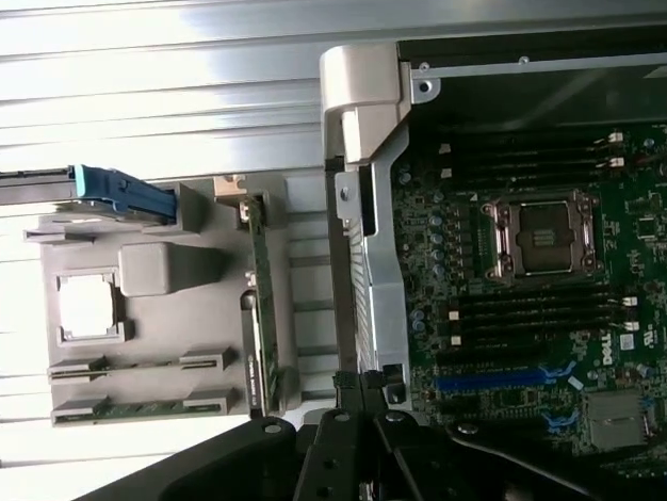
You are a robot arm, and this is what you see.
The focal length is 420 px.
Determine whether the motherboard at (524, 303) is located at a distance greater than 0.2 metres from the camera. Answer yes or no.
yes
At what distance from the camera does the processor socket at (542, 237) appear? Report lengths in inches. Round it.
14 inches
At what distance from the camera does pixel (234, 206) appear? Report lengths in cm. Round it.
30 centimetres
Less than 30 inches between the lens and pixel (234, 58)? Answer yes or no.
yes
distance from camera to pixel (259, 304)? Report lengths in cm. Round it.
29 centimetres
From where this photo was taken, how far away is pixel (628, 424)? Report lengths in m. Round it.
0.35 metres
